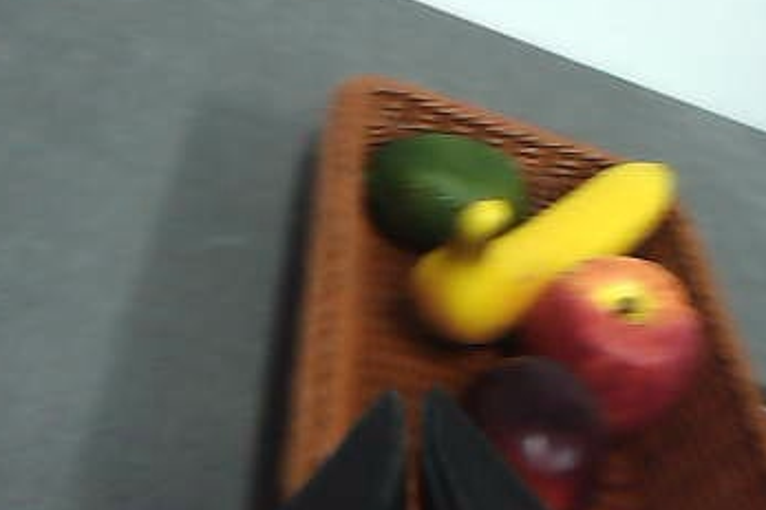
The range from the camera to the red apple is 386 mm.
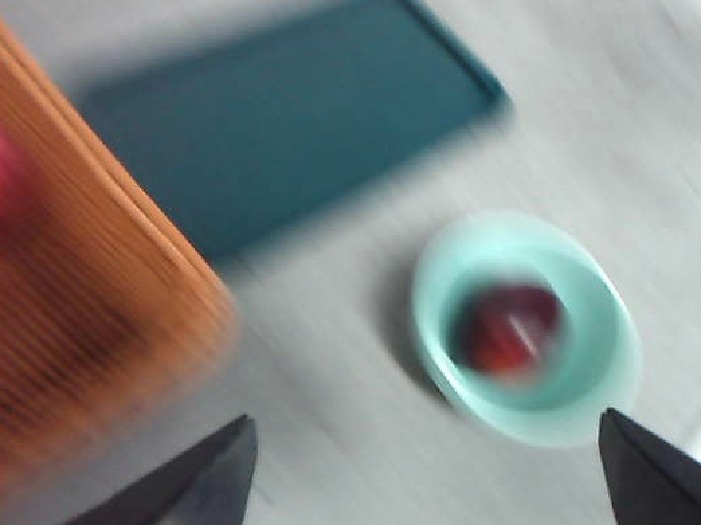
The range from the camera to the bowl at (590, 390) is 337 mm.
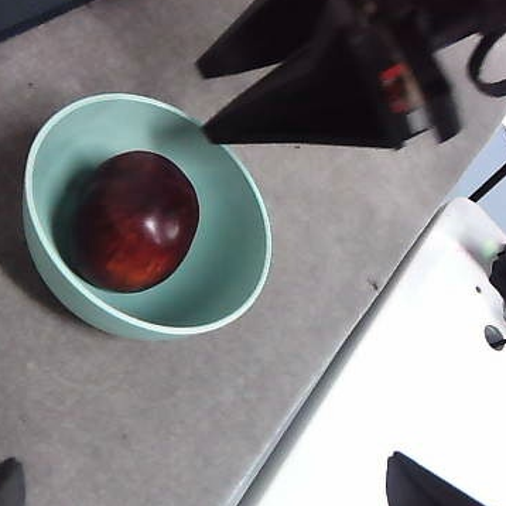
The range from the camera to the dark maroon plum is 281 mm.
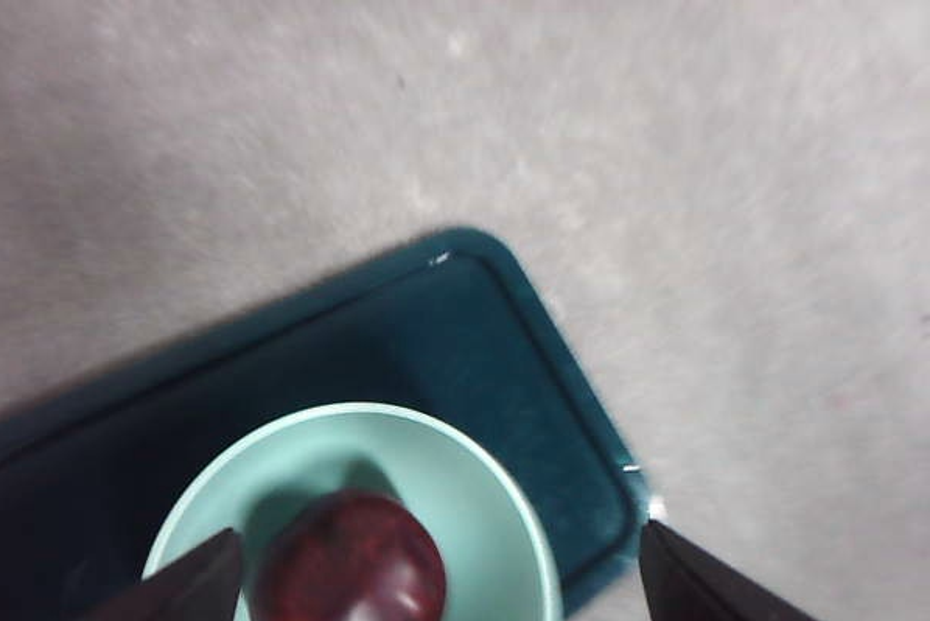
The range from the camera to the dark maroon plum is 213 mm.
